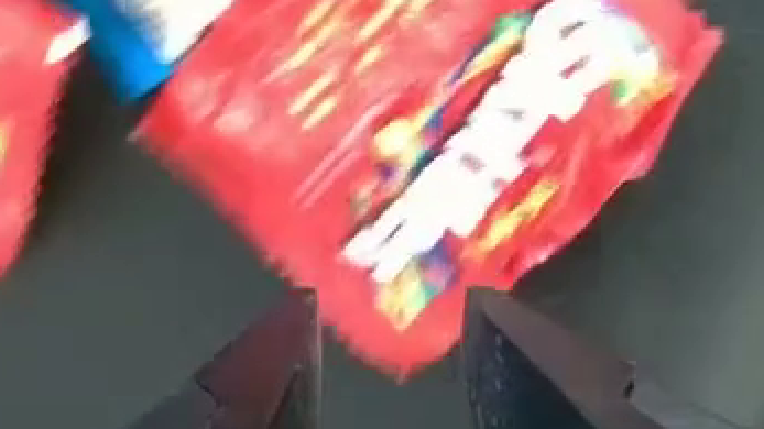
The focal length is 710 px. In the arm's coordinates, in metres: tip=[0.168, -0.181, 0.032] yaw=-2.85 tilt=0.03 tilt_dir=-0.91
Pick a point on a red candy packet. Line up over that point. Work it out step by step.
Red candy packet: at (419, 104)
Where the gripper would land: (392, 255)
Offset right in the picture ~ 0.003 m
Offset up in the picture ~ 0.028 m
Picture right, in the arm's axes = (cos(yaw), sin(yaw)) = (cos(-2.85), sin(-2.85)) = (-0.958, -0.287)
Picture up, in the arm's axes = (-sin(yaw), cos(yaw)) = (0.287, -0.958)
Move = offset right * picture right + offset up * picture up = 0.003 * (-0.958, -0.287) + 0.028 * (0.287, -0.958) = (0.005, -0.028) m
Goal = tip + move = (0.168, -0.181) + (0.005, -0.028) = (0.173, -0.209) m
Distance to move = sqrt(0.005**2 + (-0.028)**2) = 0.028 m
Lined up to begin with (within 0.02 m)? 0.028 >= 0.02, so no
